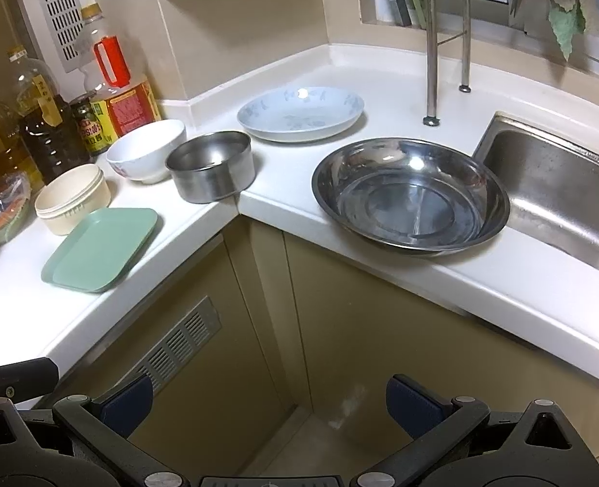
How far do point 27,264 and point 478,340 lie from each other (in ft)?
2.01

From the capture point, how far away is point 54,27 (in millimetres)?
513

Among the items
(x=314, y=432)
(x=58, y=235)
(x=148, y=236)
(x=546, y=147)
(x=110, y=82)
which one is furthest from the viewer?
(x=314, y=432)

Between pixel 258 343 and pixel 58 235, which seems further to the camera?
pixel 258 343

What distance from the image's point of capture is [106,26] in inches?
18.76

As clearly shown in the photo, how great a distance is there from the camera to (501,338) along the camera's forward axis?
1.168 feet

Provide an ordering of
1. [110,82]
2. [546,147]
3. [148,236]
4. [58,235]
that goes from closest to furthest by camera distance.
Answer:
[148,236]
[58,235]
[110,82]
[546,147]

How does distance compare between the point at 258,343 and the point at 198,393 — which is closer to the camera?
the point at 198,393

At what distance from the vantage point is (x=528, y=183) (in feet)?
2.13

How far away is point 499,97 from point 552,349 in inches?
23.68

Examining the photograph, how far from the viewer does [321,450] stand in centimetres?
90.8

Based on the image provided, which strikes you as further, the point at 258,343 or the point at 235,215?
the point at 258,343

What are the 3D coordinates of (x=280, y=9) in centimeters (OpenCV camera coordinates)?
(-3.1, -53.2, 70.2)

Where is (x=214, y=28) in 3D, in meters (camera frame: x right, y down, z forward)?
(-0.149, -0.412, 0.592)

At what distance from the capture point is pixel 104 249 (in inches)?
15.93

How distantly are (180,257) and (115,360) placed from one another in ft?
0.52

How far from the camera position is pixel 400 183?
1.408 ft

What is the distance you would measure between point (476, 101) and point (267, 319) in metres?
0.63

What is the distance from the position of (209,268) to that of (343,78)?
1.805ft

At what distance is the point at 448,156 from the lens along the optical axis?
42.3 cm

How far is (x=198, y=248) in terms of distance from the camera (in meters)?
0.47

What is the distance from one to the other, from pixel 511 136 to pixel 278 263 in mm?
517

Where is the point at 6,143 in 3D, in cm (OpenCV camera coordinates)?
(-54.8, -21.6, 51.2)
